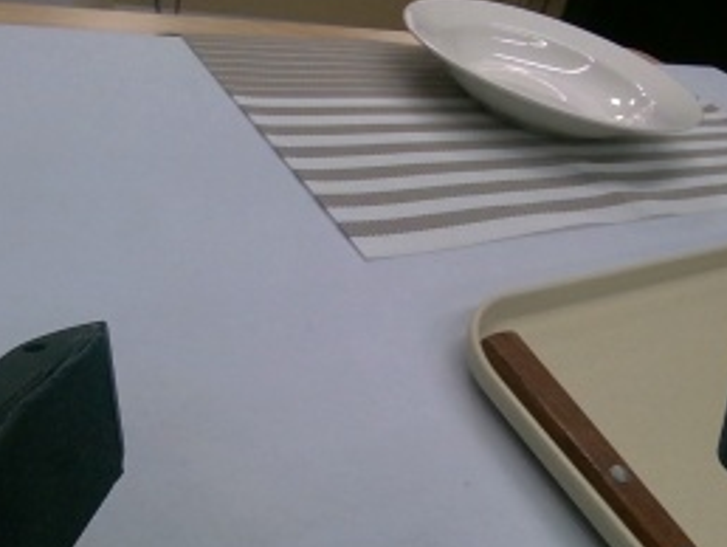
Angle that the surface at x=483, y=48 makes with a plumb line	55°
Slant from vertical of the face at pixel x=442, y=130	89°
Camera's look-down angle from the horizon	36°
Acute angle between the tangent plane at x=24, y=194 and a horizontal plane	0°
